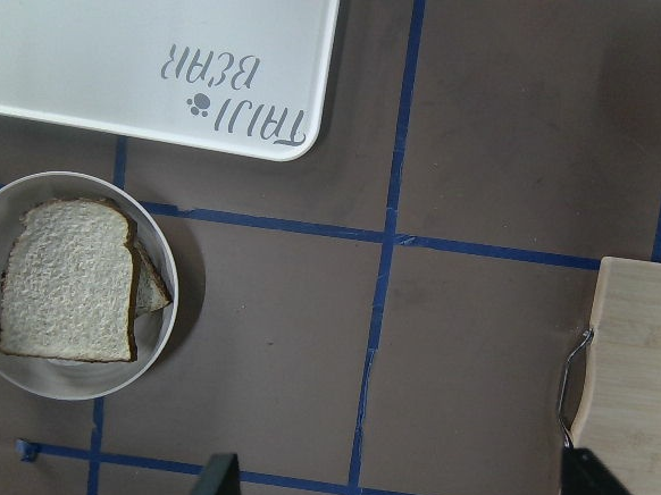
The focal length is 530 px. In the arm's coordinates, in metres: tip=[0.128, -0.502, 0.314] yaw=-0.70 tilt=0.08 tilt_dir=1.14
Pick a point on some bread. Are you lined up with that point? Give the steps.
Bread: pixel (72, 275)
Going straight down, the gripper lands at: (379, 323)
Offset right in the picture ~ -0.255 m
Offset up in the picture ~ 0.050 m
Picture right, in the arm's axes = (cos(yaw), sin(yaw)) = (cos(-0.70), sin(-0.70)) = (0.765, -0.644)
Picture up, in the arm's axes = (-sin(yaw), cos(yaw)) = (0.644, 0.765)
Move = offset right * picture right + offset up * picture up = -0.255 * (0.765, -0.644) + 0.050 * (0.644, 0.765) = (-0.163, 0.202) m
New position = tip + move = (0.128, -0.502) + (-0.163, 0.202) = (-0.035, -0.300) m
Distance to move = sqrt((-0.163)**2 + 0.202**2) = 0.260 m
Lined up (within 0.02 m)? 0.260 >= 0.02, so no
